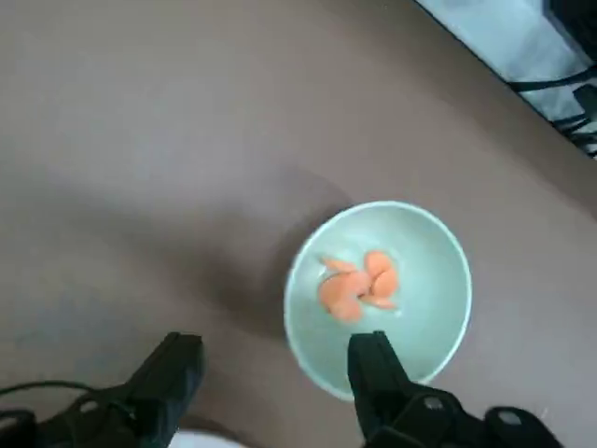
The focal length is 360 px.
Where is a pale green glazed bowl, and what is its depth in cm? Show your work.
Position in the image: (425, 329)
Opposite edges: (285, 318), (470, 276)
Size in pixels = √((470 - 285)² + (318 - 276)²) = 190 px
Real size ≈ 11.5 cm
Distance = focal length × real size / size in pixels = 360 × 11.5 / 190 = 21.8 cm
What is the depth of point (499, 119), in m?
0.289
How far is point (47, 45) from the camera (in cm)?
21.2
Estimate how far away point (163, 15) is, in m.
0.226
